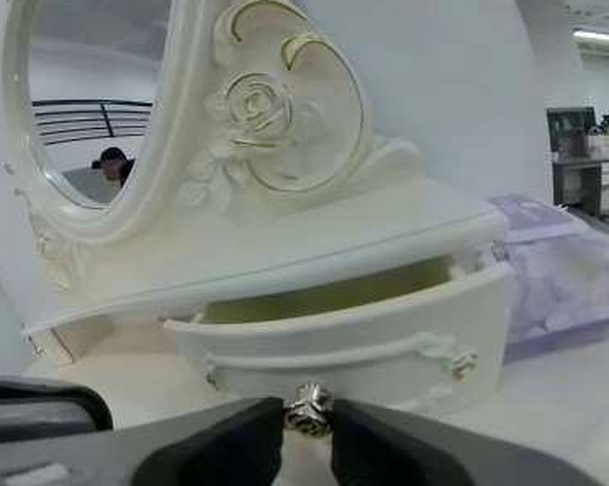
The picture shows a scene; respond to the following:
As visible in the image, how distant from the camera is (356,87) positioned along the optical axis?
18.4 centimetres

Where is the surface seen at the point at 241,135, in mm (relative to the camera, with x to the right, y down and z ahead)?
(-55, -96, 209)

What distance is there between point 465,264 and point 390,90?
0.179m

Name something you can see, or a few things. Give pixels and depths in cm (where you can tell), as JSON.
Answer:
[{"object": "purple tissue pack", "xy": [568, 270]}, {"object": "small curved drawer", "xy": [351, 328], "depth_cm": 9.4}]

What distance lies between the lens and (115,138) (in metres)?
3.985

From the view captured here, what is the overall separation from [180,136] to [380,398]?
0.274 metres

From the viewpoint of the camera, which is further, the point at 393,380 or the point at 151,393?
the point at 151,393

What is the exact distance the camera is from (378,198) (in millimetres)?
193

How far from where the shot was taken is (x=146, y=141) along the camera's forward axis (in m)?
0.234

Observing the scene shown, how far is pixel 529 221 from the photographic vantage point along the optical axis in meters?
0.123

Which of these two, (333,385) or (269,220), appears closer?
(333,385)

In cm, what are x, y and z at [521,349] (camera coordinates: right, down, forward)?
(11.8, 5.3, 9.8)

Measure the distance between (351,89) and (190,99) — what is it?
0.148 m

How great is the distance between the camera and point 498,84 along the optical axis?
0.182 m

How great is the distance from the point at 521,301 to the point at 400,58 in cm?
22.3

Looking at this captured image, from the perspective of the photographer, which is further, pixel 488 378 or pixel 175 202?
pixel 175 202

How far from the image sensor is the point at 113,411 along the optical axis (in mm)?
178

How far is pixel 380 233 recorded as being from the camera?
0.106 m
